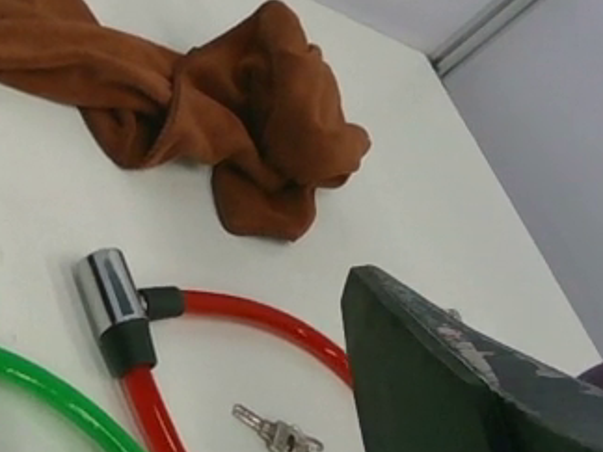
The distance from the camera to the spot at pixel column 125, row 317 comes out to 374 mm.
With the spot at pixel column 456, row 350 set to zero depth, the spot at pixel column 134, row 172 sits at 367 mm.
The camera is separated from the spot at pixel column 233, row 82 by 549 mm.
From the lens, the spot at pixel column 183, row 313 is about 414 mm away.
